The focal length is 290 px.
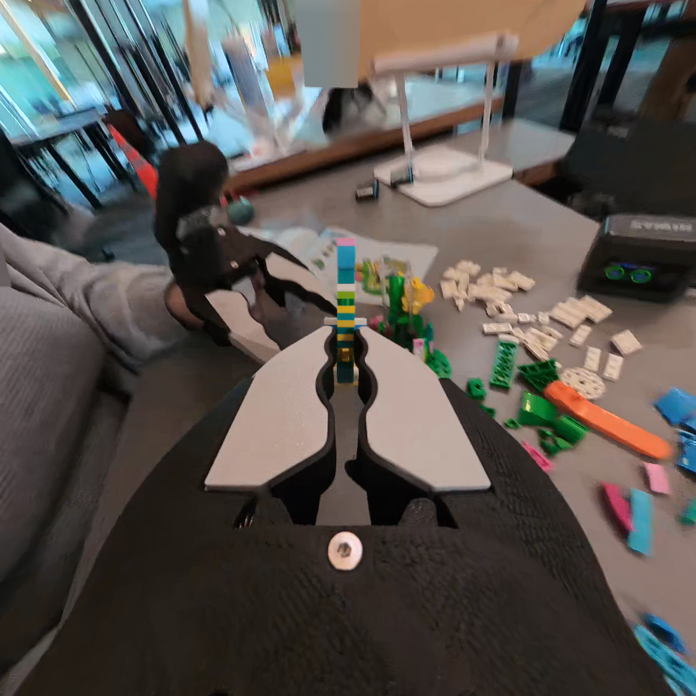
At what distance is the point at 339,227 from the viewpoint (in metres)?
0.486

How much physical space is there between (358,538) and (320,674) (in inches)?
0.68

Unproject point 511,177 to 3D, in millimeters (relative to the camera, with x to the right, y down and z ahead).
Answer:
(277, -288, 495)

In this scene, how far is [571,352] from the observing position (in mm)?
251

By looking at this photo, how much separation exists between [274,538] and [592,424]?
24.3 centimetres

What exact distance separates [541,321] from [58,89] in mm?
6967

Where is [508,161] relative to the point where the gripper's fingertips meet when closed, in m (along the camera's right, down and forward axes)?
(0.288, -0.327, 0.380)

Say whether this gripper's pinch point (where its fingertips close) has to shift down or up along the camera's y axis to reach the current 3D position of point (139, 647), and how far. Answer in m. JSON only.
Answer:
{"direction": "down", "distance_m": 0.049}

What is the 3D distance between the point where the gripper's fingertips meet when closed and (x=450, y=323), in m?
0.188

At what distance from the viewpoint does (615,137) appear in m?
0.423

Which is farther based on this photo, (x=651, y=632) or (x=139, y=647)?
(x=651, y=632)

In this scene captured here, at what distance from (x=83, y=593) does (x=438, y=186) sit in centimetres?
59.0

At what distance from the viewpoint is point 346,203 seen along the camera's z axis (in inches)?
21.37

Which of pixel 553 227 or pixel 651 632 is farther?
pixel 553 227

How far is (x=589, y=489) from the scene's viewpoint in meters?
0.186

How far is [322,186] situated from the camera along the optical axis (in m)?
0.624

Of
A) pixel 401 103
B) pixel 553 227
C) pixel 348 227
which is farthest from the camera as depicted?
pixel 401 103

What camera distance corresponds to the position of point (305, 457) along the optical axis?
7.0 cm

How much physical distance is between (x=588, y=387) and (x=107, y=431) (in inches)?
17.38

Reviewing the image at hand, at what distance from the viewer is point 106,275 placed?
32.6 cm

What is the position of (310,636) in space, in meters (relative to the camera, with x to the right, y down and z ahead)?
(-0.005, 0.040, 0.041)

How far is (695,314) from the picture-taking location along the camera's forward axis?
252mm

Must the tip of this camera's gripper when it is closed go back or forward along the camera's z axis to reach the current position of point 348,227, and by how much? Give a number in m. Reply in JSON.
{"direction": "forward", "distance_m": 0.333}

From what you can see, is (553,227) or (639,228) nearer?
(639,228)

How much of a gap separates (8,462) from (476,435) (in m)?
0.305

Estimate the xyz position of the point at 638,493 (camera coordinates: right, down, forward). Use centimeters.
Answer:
(17.2, 8.6, 17.3)

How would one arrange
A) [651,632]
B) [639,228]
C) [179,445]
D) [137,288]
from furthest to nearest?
[137,288]
[639,228]
[651,632]
[179,445]
